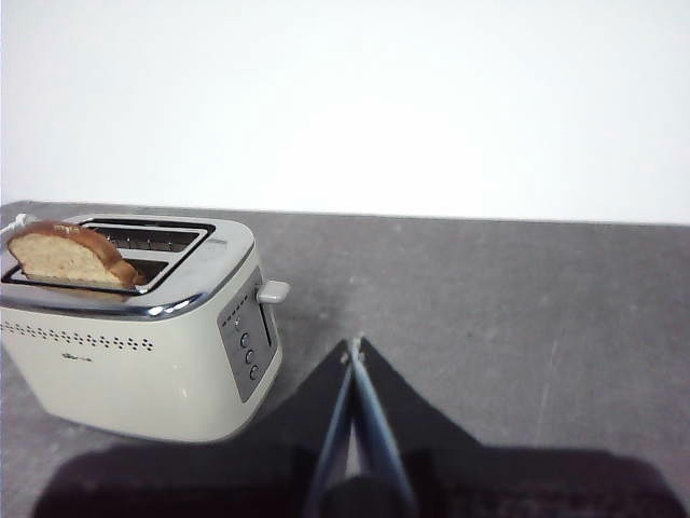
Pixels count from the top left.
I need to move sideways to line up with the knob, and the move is 7.7 centimeters left.
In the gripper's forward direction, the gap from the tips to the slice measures 27.0 centimeters.
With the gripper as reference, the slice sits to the left.
